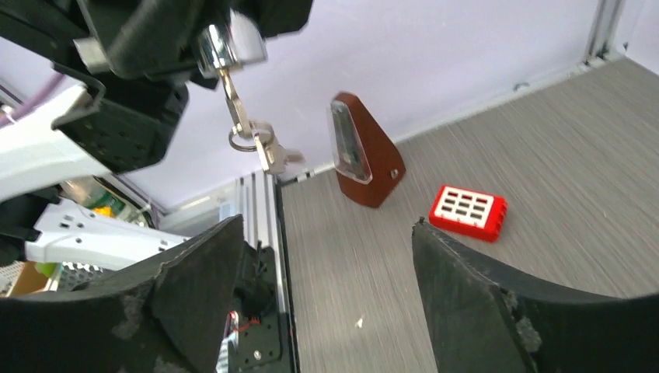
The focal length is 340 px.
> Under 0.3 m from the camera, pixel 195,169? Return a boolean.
False
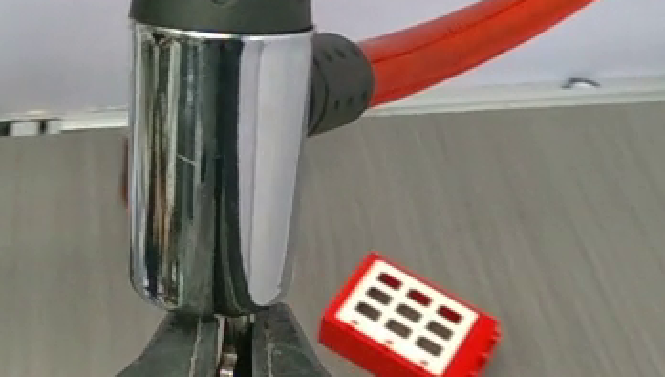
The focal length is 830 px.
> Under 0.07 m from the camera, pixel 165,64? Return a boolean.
False
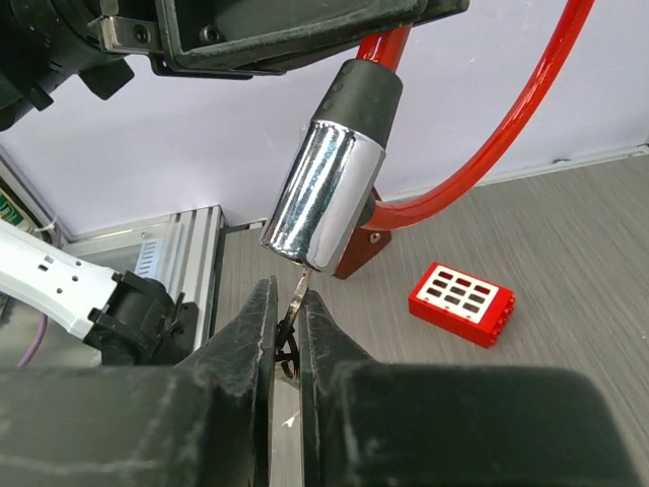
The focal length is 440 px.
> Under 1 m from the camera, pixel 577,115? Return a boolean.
True
